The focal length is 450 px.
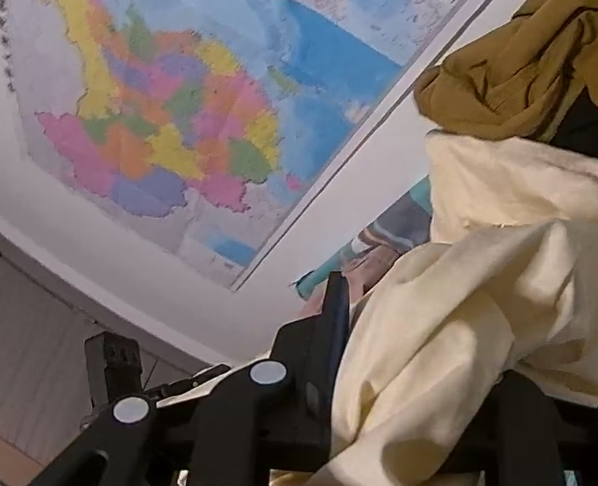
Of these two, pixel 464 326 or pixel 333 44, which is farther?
pixel 333 44

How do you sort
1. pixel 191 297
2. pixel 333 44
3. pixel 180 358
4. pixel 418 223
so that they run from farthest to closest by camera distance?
pixel 180 358
pixel 191 297
pixel 418 223
pixel 333 44

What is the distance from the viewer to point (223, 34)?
0.513 m

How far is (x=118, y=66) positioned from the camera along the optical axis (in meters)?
0.632

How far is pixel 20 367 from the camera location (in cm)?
162.3

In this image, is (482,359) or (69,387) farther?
(69,387)

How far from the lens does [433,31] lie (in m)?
0.404

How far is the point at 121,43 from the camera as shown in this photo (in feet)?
1.925

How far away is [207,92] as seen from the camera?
2.002 feet

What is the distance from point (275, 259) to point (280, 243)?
0.220 ft

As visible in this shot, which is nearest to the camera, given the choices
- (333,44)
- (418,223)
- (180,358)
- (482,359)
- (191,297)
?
(482,359)

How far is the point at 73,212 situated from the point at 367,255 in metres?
0.887

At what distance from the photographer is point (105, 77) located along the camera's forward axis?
663 mm

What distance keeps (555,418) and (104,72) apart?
75.9 cm

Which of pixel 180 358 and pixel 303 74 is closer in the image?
pixel 303 74

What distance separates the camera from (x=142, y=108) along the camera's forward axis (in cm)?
69.5

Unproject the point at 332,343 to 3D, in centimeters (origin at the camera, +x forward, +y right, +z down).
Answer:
(9.8, 0.7, 2.2)

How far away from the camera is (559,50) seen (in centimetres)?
26.2

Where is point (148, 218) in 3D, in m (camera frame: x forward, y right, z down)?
(1.020, -0.358, -0.049)

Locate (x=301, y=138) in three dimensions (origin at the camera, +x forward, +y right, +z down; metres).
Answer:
(0.623, 0.002, -0.147)

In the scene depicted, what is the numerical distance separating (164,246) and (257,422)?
1.082 metres

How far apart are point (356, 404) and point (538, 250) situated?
2.02 inches

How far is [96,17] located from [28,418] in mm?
1696
